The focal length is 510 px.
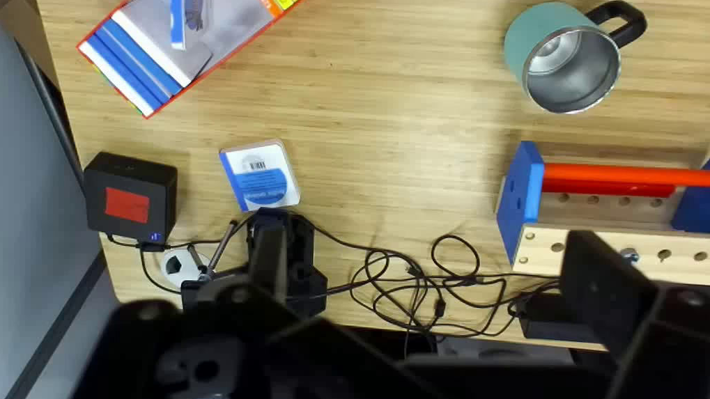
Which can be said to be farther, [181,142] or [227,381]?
[181,142]

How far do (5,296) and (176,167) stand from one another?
2.625ft

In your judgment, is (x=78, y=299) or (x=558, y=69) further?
(x=78, y=299)

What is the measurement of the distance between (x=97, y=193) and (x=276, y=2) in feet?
1.354

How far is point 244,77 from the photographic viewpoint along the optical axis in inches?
25.84

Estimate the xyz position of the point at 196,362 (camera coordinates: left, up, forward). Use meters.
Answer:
(0.035, -0.036, 0.112)

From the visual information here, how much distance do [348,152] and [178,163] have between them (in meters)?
0.253

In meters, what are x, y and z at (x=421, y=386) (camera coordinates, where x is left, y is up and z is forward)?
(-0.010, -0.029, 0.080)

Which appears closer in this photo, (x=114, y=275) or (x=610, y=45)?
(x=610, y=45)

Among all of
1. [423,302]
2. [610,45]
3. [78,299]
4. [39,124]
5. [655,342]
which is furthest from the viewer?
[78,299]

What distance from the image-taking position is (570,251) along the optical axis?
160 mm

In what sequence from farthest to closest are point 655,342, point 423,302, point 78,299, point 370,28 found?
point 78,299 > point 423,302 > point 370,28 > point 655,342

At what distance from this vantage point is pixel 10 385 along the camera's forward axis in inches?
48.90

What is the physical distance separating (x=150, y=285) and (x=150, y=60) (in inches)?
18.70

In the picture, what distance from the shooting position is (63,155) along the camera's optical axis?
56.27 inches

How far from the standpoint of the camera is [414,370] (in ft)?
0.303

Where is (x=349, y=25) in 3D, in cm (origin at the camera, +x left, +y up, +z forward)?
(0.7, 21.0, 60.9)

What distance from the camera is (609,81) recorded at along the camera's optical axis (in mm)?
523

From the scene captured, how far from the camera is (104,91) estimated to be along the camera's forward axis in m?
0.679

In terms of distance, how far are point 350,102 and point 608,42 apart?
30.2 cm

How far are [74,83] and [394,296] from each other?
584 millimetres

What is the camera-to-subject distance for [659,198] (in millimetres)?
719

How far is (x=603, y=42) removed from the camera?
0.528m
